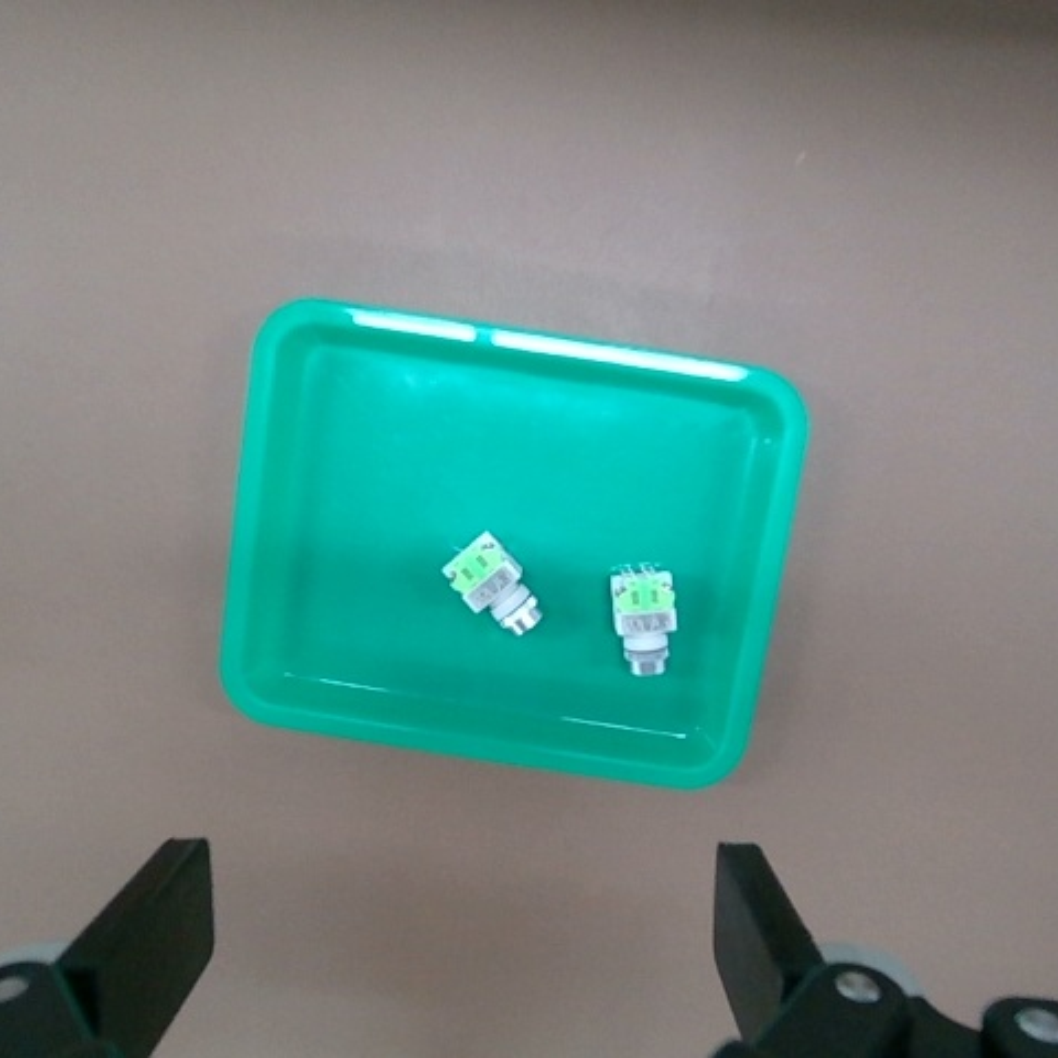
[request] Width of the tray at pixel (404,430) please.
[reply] about 33.1 centimetres
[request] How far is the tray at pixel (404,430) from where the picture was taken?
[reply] about 53.8 centimetres
